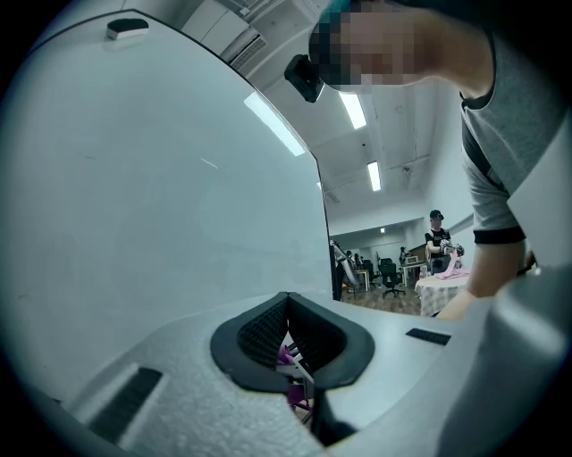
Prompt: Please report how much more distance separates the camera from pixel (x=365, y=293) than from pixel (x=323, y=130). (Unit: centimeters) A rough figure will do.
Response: 104

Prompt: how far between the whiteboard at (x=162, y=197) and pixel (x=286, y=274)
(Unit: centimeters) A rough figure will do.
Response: 30

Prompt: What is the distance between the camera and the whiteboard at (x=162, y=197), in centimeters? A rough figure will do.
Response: 15

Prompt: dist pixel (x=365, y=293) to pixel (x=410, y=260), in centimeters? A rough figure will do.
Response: 184

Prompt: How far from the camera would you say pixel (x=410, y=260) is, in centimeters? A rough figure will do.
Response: 329

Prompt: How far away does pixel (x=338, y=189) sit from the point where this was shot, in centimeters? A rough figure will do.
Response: 423

